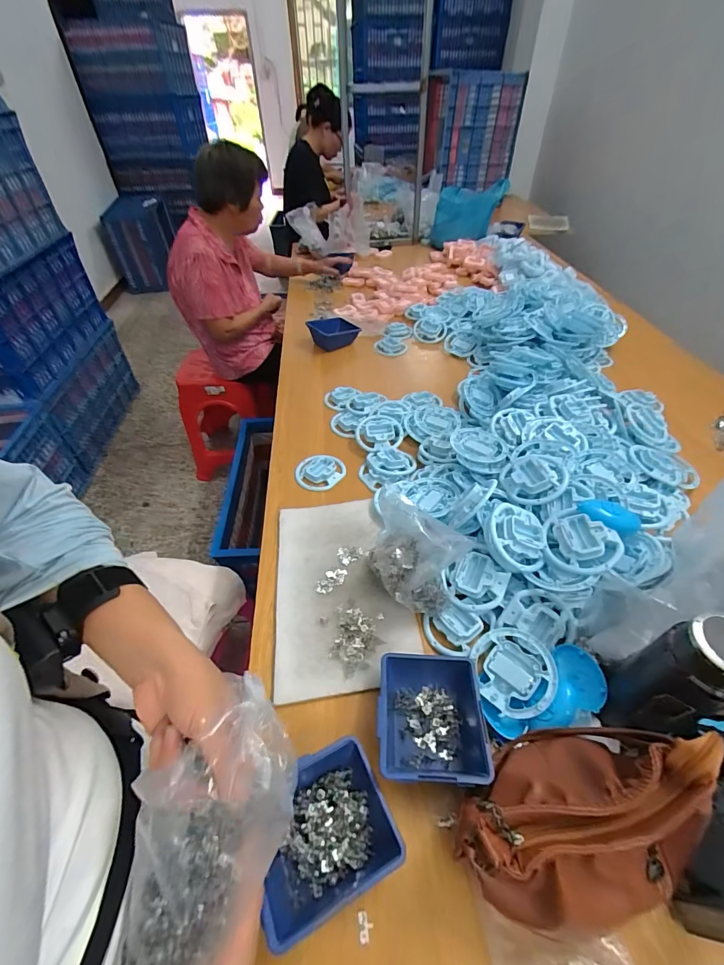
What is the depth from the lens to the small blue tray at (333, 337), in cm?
122.1
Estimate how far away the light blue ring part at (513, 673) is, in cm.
51.5
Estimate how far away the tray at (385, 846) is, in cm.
41.1
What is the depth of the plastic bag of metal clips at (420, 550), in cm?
63.9
